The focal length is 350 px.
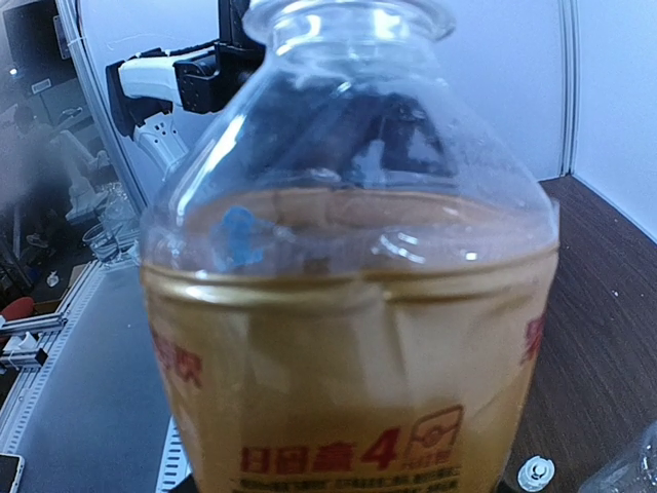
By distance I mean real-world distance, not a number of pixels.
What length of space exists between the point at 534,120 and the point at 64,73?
108.7 centimetres

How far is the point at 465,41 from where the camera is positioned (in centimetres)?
57.6

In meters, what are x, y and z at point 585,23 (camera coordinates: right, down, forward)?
(0.530, -0.465, 0.494)

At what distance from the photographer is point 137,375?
1.528 feet

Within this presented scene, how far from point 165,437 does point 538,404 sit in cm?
45.7

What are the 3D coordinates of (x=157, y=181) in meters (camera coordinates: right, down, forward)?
(-0.381, -0.137, 0.682)

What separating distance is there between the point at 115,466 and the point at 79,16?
2.605 feet

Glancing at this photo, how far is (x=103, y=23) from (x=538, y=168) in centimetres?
101.8

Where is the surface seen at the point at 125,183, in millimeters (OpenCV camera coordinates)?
(-462, -136, 674)

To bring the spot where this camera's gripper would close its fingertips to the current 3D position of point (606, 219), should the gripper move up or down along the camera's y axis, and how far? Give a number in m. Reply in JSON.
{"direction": "up", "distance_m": 0.103}

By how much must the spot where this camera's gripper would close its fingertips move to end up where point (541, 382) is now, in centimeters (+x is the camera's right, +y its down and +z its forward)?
(24.1, 10.6, 24.3)

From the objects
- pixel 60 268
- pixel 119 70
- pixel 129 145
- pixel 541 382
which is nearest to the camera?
pixel 541 382

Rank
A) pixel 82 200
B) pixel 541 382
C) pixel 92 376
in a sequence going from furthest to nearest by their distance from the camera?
pixel 82 200 > pixel 92 376 > pixel 541 382

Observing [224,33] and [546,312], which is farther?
[546,312]

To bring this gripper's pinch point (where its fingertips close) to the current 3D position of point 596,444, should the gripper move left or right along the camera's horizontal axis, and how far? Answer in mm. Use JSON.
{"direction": "right", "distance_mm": 275}

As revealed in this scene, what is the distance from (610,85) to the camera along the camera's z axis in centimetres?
49.7

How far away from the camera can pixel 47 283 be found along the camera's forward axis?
7.708 ft

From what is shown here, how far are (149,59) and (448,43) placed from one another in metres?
0.530

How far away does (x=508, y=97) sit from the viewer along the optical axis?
64.1 cm

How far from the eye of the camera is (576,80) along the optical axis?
0.590 m

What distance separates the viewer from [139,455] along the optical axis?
348mm

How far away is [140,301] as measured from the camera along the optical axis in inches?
24.62

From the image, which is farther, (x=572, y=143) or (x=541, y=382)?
(x=572, y=143)

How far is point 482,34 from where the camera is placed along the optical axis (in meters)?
0.567

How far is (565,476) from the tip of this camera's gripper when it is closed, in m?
0.324

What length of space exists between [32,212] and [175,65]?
11.629 feet

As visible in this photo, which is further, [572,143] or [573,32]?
[572,143]
